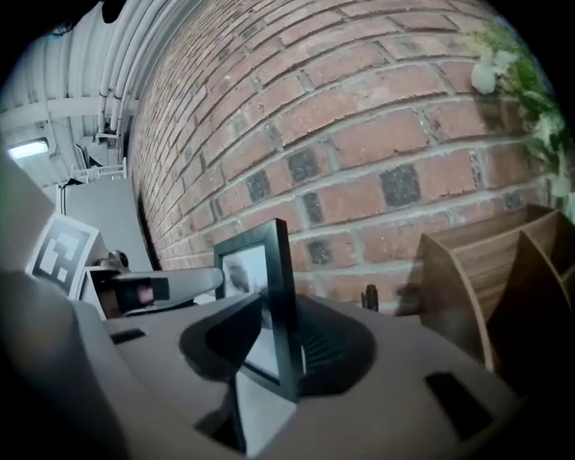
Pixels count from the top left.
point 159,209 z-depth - 49.2 centimeters
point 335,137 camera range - 13.2 centimeters
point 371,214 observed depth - 13.5 centimeters
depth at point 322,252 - 17.6 centimeters
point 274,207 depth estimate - 19.6 centimeters
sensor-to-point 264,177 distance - 19.2 centimeters
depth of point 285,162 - 17.1 centimeters
